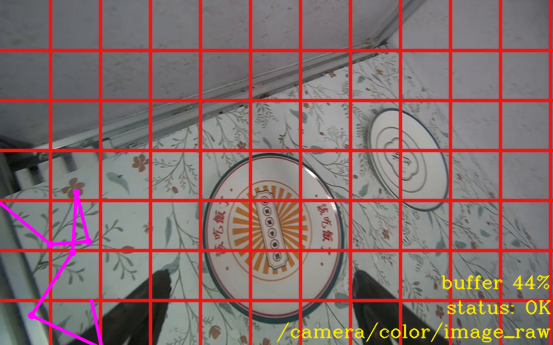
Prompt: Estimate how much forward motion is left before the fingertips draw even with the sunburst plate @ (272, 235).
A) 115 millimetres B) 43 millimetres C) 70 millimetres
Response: A

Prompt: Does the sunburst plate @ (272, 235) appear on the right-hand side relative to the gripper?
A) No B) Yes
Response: B

